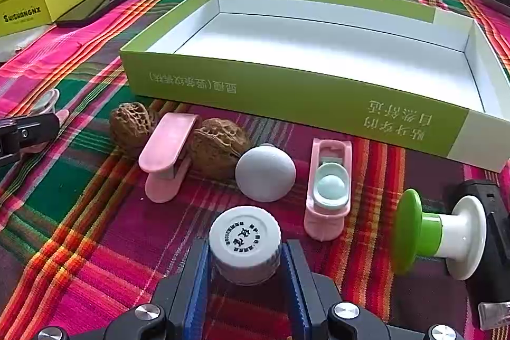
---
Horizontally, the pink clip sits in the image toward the left.
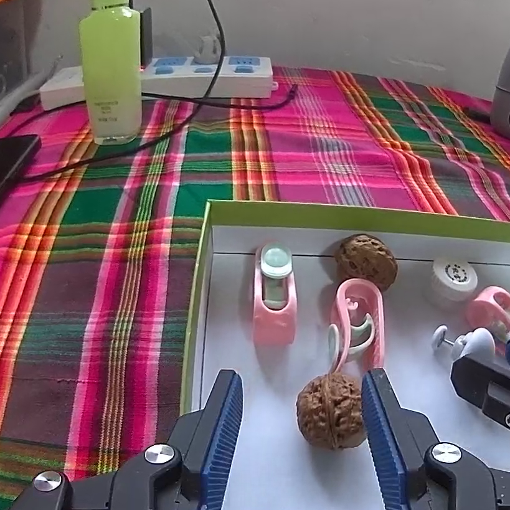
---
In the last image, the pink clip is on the right.
